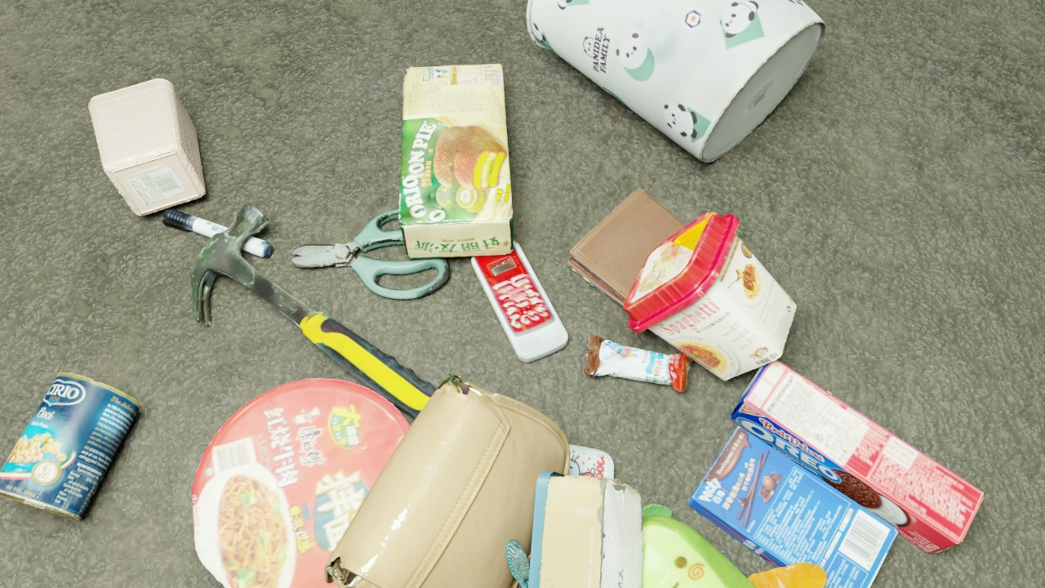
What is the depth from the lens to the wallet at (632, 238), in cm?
79.0
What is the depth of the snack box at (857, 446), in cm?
67.2
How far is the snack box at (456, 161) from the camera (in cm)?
81.6
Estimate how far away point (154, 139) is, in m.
0.762
